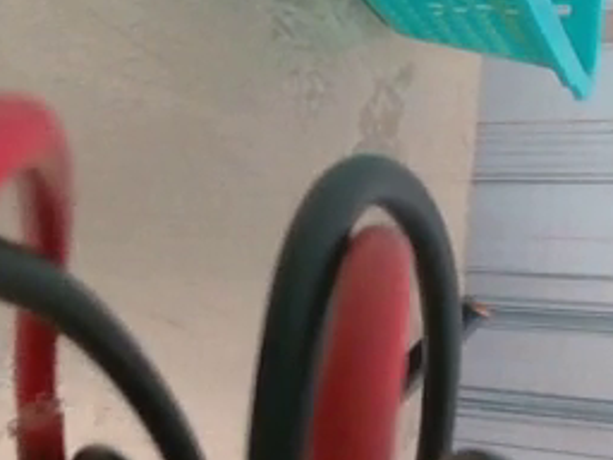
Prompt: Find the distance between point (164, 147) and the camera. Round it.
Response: 33 centimeters.

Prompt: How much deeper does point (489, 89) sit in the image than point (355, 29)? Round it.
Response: 29 centimeters.

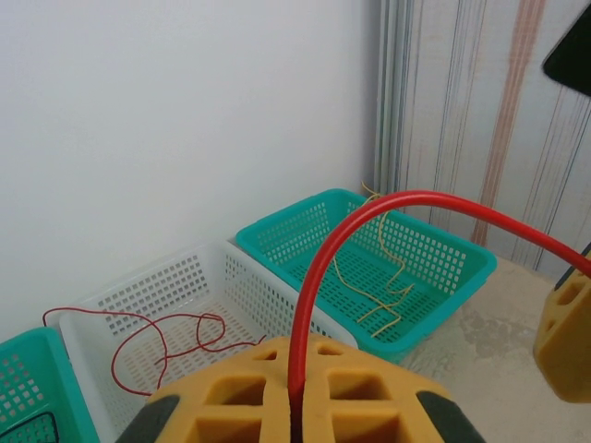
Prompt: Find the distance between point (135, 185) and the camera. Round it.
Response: 59 centimeters.

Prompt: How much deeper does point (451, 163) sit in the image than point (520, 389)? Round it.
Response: 31 centimeters.

